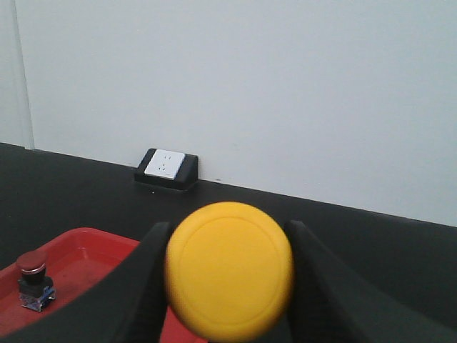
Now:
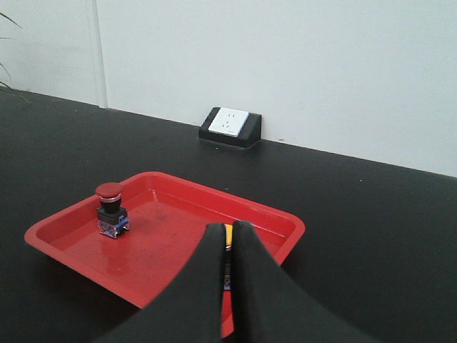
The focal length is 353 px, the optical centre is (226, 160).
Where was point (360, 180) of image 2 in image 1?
[292, 220]
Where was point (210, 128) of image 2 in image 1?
[146, 172]
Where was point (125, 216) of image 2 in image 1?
[50, 286]
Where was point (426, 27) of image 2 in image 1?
[341, 79]
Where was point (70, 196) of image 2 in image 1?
out of view
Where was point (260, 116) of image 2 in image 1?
[196, 157]
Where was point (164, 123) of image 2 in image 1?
[97, 165]
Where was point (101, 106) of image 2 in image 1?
[26, 148]
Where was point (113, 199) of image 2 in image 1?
[36, 271]
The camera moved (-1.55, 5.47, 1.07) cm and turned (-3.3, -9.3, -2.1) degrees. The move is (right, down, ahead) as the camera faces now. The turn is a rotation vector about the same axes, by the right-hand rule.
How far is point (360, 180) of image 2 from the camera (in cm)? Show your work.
Same point in image 1: (292, 220)
Lens distortion: small
Corrected for the turn = (292, 220) rotated by (3.3, 9.3, 2.1) degrees = (351, 205)
Disparity in y = 205 − 180 = 25 px
Pixels from centre = 205 − 160 = 45 px
Depth = (focal length × move down − pixels from centre × move ahead) / disparity = (353 × 5.47 − 45 × 1.07) / 25 = (1930.91 − 48.15) / 25 = 1882.76 / 25 = 75.3 cm
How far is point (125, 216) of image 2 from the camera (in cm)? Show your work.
Same point in image 1: (50, 286)
Lens distortion: small
Corrected for the turn = (50, 286) rotated by (3.3, 9.3, 2.1) degrees = (115, 251)
Disparity in y = 251 − 216 = 35 px
Pixels from centre = 251 − 160 = 91 px
Depth = (focal length × move down − pixels from centre × move ahead) / disparity = (353 × 5.47 − 91 × 1.07) / 35 = (1930.91 − 97.37) / 35 = 1833.54 / 35 = 52.4 cm
